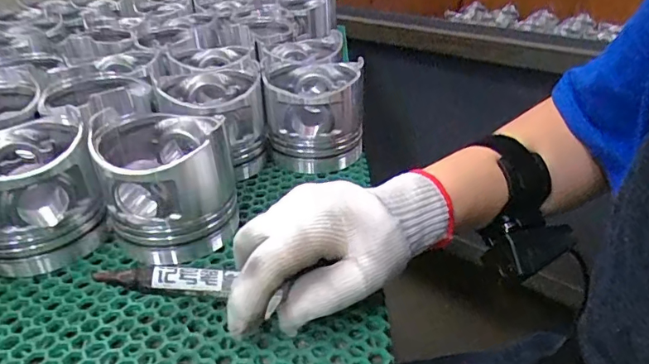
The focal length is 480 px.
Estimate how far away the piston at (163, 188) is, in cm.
34.3
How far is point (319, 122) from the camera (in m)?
0.411
